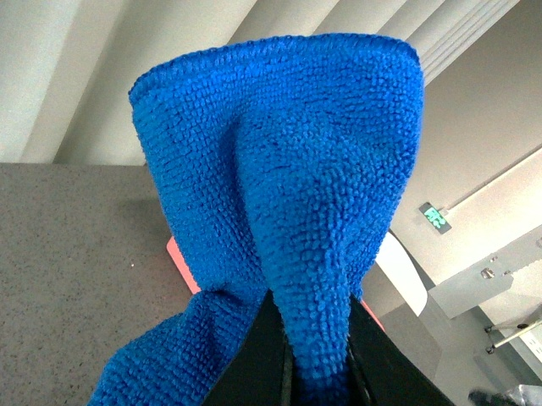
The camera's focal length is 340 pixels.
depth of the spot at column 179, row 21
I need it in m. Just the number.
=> 0.409
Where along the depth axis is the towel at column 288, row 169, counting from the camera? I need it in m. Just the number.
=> 0.080
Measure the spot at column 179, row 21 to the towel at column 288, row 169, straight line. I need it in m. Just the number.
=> 0.412
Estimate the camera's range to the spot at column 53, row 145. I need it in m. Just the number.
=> 0.465
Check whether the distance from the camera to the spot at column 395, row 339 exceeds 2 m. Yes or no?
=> No.
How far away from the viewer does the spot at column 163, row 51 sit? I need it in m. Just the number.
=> 0.429
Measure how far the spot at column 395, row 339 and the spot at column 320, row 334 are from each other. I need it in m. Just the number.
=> 0.835
